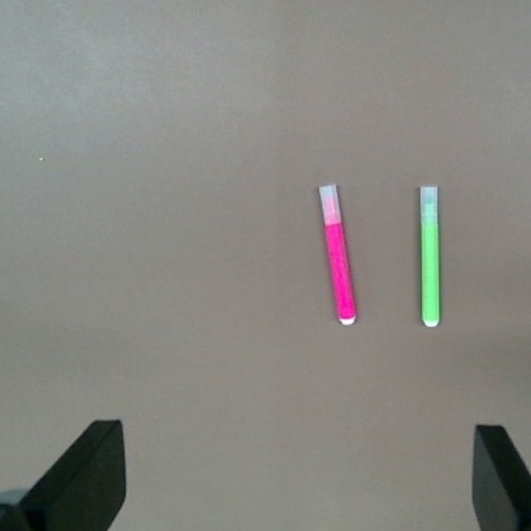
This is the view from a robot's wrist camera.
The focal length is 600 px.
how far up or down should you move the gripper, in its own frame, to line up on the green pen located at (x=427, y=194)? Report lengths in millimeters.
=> 42 millimeters up.
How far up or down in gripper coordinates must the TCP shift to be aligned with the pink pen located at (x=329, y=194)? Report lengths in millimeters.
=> 42 millimeters up.
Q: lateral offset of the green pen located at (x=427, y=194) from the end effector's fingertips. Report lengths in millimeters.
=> 90 millimeters to the right.
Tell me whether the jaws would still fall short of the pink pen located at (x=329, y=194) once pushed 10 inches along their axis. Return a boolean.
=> True
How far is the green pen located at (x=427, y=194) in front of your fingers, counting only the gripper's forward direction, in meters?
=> 0.388 meters.
